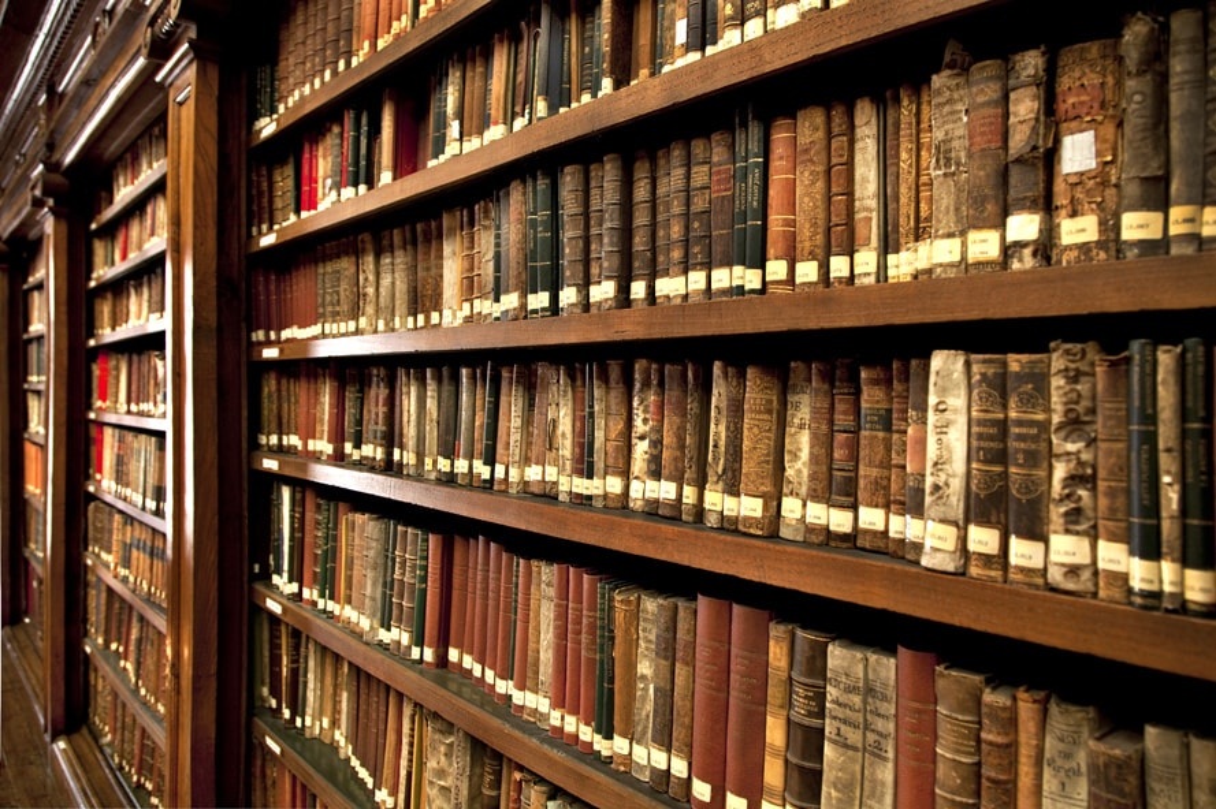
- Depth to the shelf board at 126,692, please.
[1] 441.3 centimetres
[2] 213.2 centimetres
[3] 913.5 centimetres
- [2]
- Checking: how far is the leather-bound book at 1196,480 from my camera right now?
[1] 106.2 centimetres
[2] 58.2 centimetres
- [2]
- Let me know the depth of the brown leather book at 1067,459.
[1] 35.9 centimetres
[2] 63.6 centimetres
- [2]
